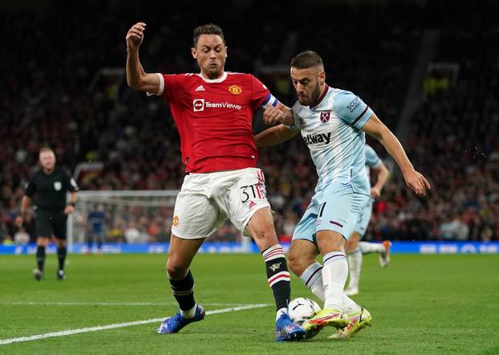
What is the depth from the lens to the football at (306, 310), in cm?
1390.6
